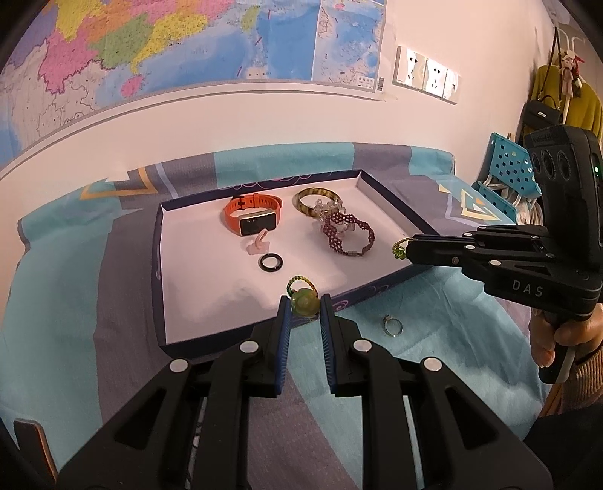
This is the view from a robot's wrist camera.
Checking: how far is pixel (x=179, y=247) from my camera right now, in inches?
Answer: Its depth is about 9.0 in.
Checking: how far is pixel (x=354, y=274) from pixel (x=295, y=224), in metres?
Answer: approx 0.096 m
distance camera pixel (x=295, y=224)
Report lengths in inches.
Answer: Around 10.9 in.
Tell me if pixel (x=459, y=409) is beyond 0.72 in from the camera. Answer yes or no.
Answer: Yes.
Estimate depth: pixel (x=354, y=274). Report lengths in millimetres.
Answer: I'd estimate 229 mm.
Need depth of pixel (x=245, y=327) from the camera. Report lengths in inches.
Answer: It's about 5.8 in away.
